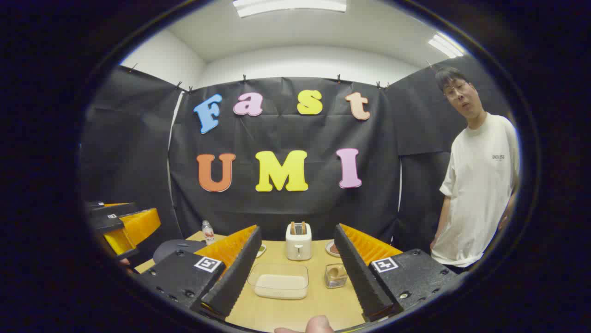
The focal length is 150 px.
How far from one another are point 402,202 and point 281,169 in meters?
0.997

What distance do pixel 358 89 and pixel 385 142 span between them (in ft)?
2.052

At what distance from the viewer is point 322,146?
3.440 feet

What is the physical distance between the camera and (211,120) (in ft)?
3.022

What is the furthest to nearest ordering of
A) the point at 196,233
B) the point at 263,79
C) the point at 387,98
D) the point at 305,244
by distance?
the point at 387,98 → the point at 263,79 → the point at 196,233 → the point at 305,244

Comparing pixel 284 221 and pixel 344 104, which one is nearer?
pixel 284 221

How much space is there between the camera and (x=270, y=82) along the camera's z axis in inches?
40.28

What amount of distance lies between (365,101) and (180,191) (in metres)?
1.756

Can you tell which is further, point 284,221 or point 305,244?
point 284,221

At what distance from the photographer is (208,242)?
63.4 centimetres

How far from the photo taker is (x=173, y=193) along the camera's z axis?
2.717 feet

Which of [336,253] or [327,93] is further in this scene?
[327,93]

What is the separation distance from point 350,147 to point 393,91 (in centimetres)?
86.8

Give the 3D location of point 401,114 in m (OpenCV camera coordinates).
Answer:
(0.925, -0.561, 0.996)

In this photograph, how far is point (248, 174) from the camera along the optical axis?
0.979m

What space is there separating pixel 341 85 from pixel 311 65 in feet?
1.335

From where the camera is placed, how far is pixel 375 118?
3.514 feet

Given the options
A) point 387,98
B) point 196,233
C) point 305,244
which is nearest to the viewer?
point 305,244

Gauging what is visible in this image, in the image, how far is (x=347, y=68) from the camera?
1.168m

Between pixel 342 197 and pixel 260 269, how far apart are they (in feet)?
2.460

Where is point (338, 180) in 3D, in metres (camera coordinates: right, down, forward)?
(0.287, 0.088, 1.018)

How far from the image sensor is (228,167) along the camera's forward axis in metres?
0.957

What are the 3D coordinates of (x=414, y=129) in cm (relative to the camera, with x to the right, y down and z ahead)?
(93.7, -35.9, 86.4)
